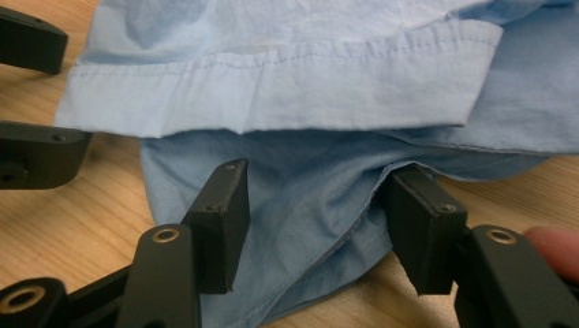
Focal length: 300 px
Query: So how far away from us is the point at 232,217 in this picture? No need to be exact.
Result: Close to 7 cm.
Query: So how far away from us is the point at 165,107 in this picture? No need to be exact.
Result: Close to 9 cm.
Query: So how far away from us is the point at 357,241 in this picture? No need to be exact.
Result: Close to 8 cm.
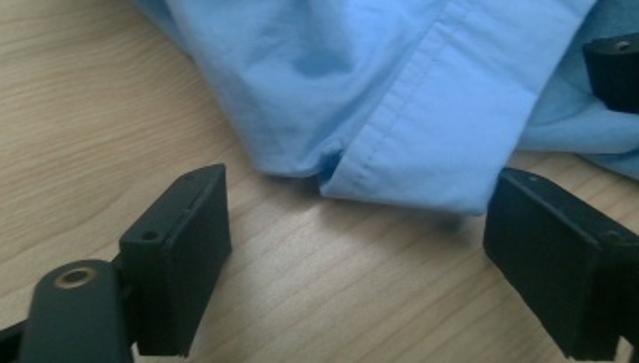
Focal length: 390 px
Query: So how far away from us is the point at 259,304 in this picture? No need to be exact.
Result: Close to 10 cm.
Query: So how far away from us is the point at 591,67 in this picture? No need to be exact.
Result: Close to 12 cm.
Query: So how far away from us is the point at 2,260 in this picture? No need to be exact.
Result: Close to 10 cm.
